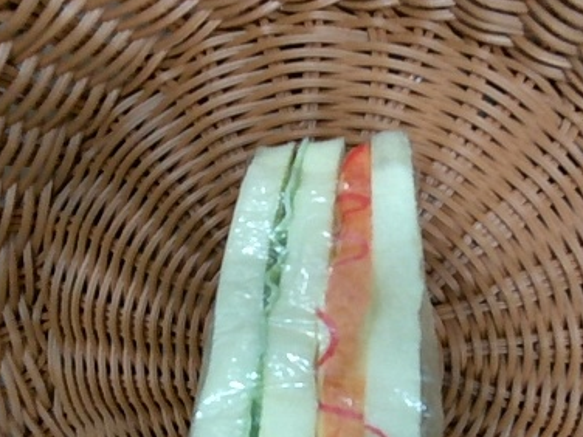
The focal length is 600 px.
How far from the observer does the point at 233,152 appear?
20.0 cm

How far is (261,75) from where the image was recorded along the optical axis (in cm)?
19.6

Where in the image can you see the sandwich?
[313, 405]

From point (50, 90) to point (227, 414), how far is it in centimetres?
11.8

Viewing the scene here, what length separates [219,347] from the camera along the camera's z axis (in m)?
0.143

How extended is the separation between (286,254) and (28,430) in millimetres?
137

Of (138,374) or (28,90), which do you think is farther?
(138,374)

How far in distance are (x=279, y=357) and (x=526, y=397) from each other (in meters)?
0.101

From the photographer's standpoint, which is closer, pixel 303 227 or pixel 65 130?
pixel 303 227

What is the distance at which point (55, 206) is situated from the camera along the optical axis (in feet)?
0.709

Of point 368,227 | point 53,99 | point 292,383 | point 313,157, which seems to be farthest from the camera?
point 53,99

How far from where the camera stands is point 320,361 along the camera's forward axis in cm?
13.3

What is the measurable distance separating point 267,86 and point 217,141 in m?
0.024

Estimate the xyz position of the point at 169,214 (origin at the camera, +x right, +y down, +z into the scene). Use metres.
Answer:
(-0.041, -0.001, 0.209)

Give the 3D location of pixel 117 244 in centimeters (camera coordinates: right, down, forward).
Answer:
(-6.0, 0.9, 21.2)

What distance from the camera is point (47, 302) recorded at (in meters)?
0.223

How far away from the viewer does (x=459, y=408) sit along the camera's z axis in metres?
0.195

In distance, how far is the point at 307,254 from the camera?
152mm
